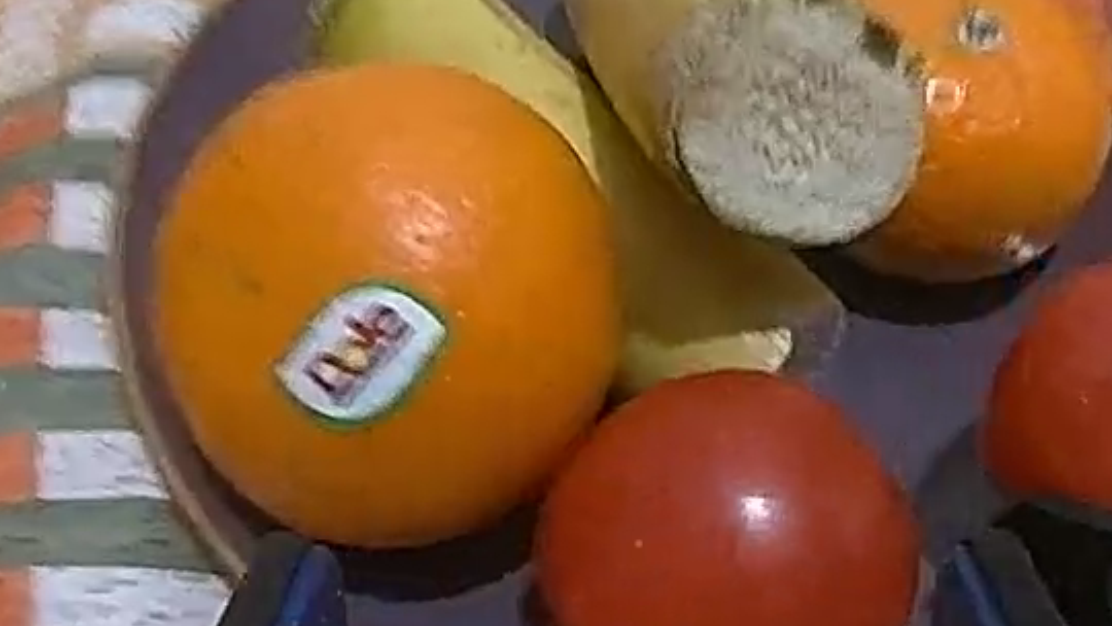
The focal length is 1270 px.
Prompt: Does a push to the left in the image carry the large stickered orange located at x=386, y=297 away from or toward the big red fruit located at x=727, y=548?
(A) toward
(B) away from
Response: B

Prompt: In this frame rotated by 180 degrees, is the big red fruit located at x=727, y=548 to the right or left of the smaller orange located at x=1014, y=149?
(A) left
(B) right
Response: B

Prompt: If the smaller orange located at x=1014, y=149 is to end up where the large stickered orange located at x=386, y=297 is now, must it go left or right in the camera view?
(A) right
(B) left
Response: B

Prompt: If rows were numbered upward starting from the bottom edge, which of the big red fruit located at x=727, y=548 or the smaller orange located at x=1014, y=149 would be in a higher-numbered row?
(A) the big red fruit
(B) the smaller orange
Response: B

